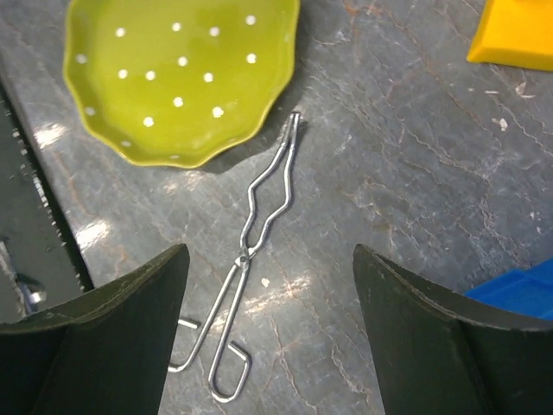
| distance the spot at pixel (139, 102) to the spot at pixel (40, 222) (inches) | 6 |
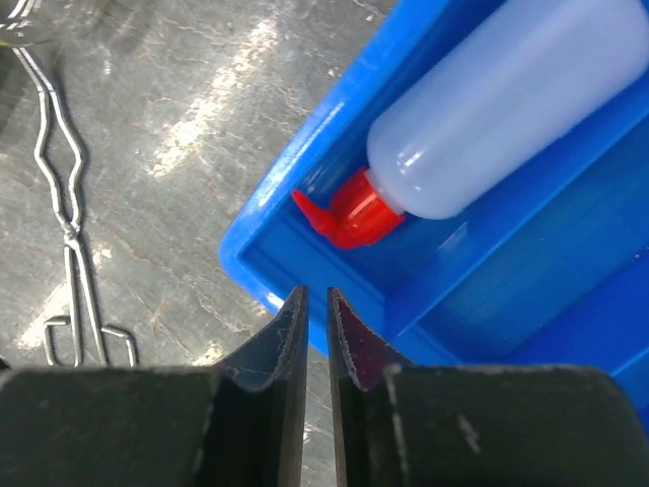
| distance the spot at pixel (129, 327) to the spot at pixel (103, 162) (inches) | 5 |
